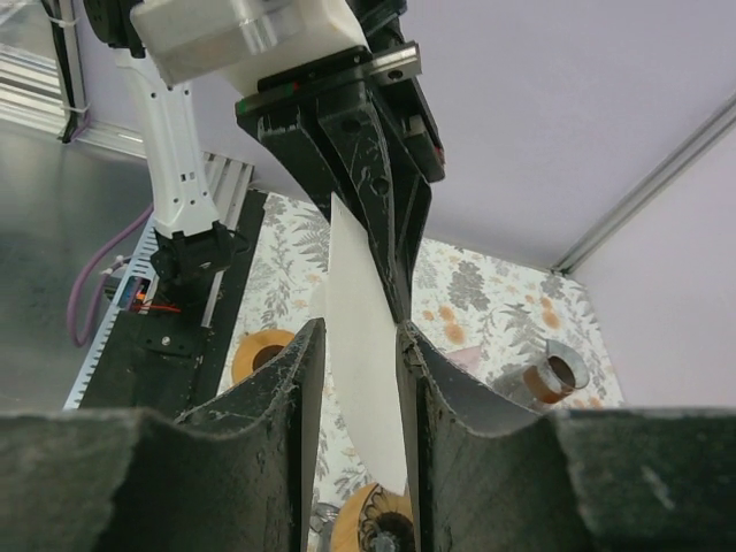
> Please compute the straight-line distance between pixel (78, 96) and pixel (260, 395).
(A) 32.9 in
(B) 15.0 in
(A) 32.9 in
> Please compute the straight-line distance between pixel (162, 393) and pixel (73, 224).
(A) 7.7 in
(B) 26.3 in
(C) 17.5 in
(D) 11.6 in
(D) 11.6 in
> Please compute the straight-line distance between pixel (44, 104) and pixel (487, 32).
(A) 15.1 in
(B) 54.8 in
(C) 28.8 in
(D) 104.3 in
(C) 28.8 in
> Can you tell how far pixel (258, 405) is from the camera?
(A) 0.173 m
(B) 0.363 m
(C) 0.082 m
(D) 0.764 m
(C) 0.082 m
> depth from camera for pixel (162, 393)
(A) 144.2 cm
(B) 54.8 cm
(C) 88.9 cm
(B) 54.8 cm
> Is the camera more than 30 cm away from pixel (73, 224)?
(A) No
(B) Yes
(B) Yes
